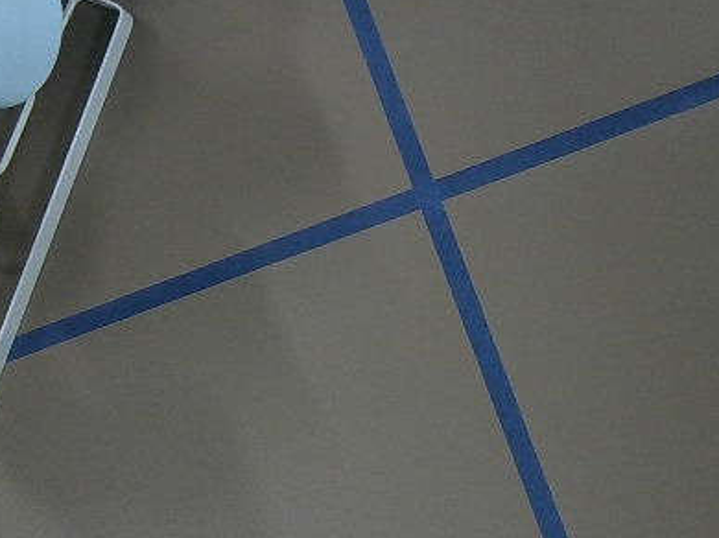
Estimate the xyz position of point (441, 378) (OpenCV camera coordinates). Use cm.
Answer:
(3.6, 4.9, 38.5)

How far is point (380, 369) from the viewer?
388 millimetres

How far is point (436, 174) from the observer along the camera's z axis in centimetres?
38.4

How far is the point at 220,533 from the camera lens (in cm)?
39.5

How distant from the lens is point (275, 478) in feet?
1.289

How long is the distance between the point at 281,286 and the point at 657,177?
17.3cm

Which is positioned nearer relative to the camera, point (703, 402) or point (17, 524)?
point (703, 402)

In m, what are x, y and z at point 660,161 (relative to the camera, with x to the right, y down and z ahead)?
(0.132, -0.047, 0.376)

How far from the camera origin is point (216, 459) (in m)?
0.395

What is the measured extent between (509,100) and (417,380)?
5.18 inches

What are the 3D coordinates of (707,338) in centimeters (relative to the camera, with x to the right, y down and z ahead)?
(15.0, 3.0, 37.5)

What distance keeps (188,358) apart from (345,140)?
4.84 inches

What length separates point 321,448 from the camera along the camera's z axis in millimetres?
391

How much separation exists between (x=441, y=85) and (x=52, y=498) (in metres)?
0.262

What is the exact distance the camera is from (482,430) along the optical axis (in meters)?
0.384

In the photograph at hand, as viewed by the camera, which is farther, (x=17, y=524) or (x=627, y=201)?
(x=17, y=524)

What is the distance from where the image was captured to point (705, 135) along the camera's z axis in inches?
14.72

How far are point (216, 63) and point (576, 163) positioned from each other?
169mm

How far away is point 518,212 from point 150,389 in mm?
186

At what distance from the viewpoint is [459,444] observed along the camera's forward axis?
0.385 m
